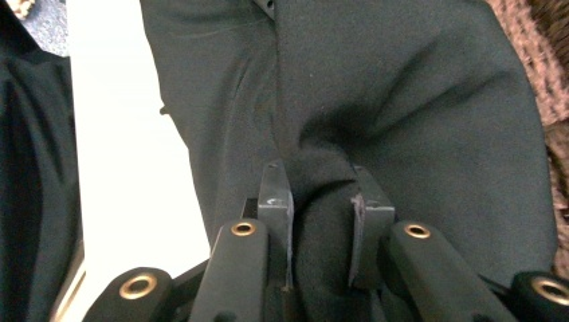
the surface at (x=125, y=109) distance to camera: 19.7 cm
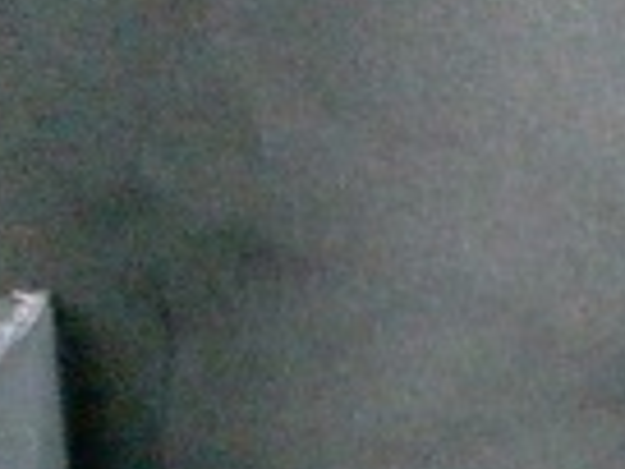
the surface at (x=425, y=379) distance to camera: 9.5 cm
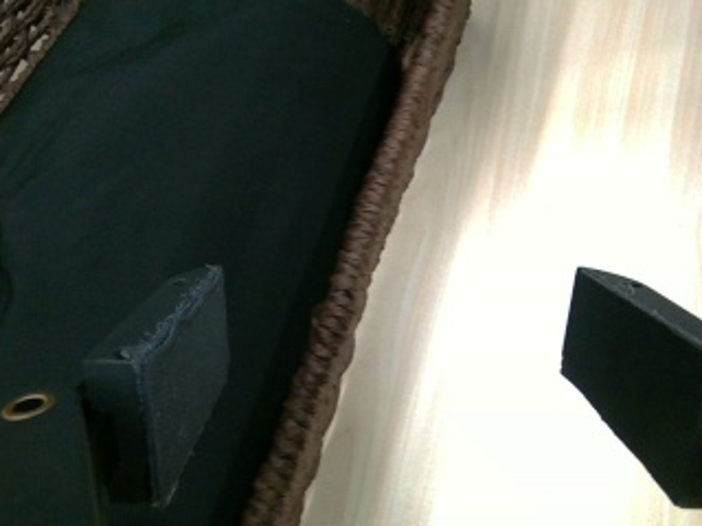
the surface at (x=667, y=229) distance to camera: 25.7 cm
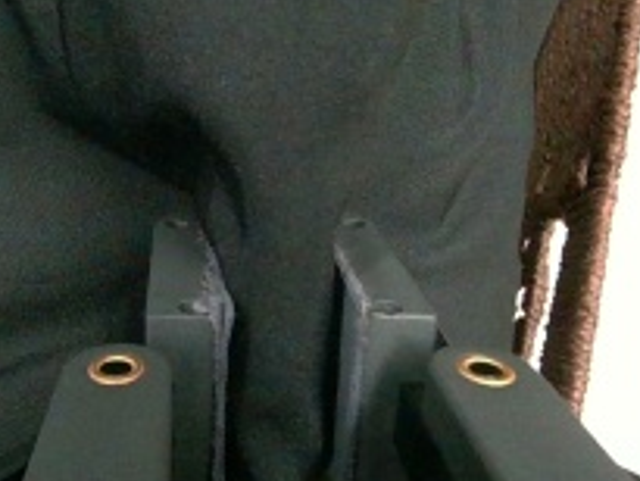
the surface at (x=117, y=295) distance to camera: 9.6 cm
